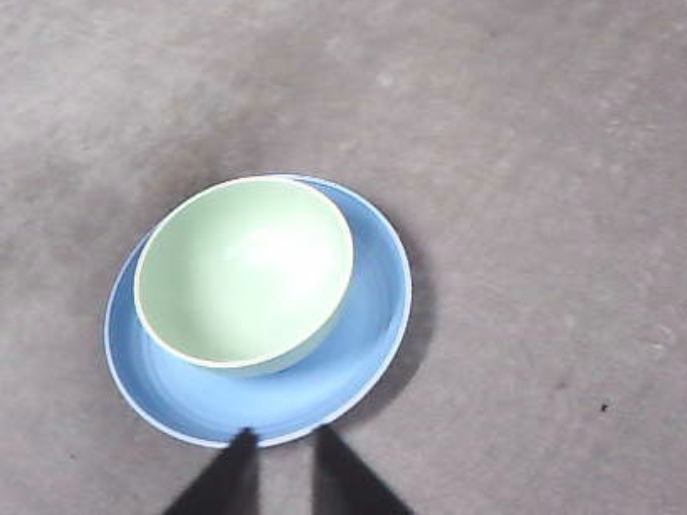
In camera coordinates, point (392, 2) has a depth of 63.8 centimetres.
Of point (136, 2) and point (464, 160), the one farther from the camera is point (136, 2).
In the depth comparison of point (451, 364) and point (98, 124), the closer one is point (451, 364).
